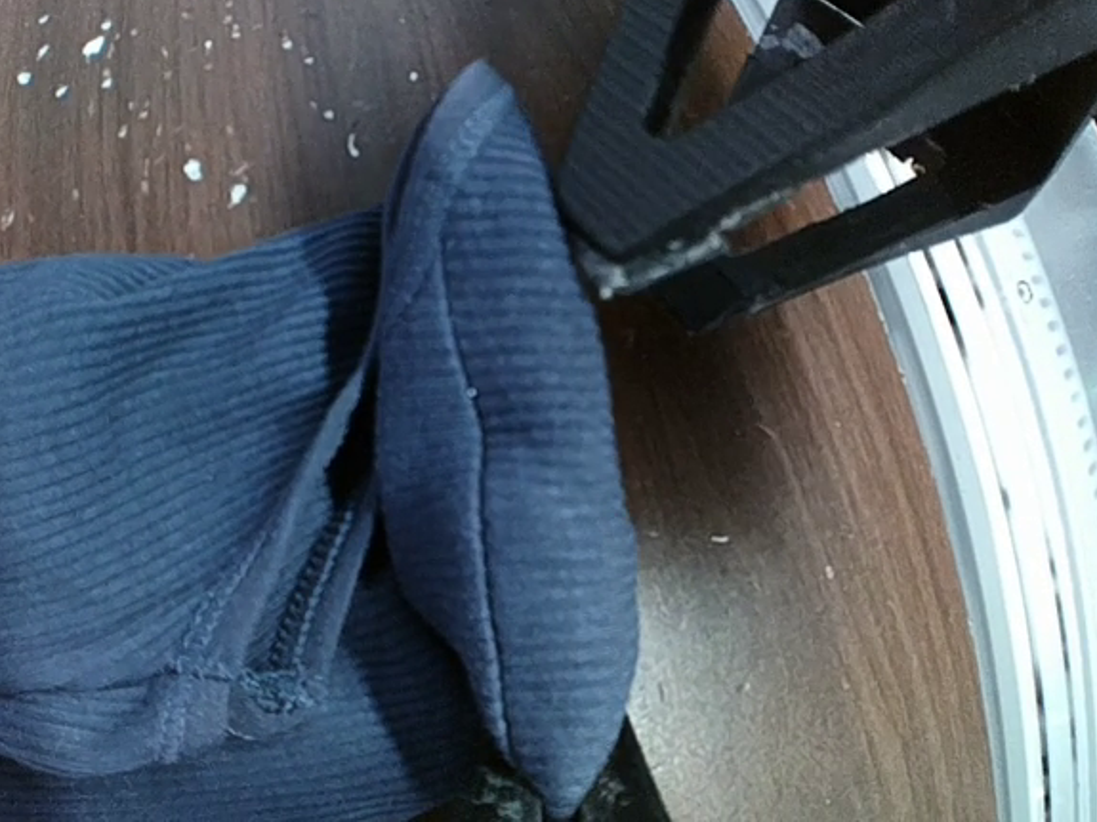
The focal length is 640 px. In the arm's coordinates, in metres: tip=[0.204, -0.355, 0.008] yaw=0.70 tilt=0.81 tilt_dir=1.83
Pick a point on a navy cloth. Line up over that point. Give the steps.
Navy cloth: at (180, 445)
Spot straight below the gripper: (542, 707)
Offset right in the image ≈ -0.059 m
Offset up in the image ≈ 0.038 m
Image right, in the arm's axes = (cos(yaw), sin(yaw)) = (cos(0.70), sin(0.70)) = (0.765, 0.644)
Image up, in the arm's axes = (-sin(yaw), cos(yaw)) = (-0.644, 0.765)
Move = offset right * image right + offset up * image up = -0.059 * (0.765, 0.644) + 0.038 * (-0.644, 0.765) = (-0.070, -0.009) m
New position = tip + move = (0.204, -0.355) + (-0.070, -0.009) = (0.134, -0.364) m
Length of the move = sqrt((-0.070)^2 + (-0.009)^2) = 0.071 m
Already lined up (within 0.02 m)? 0.071 >= 0.02, so no
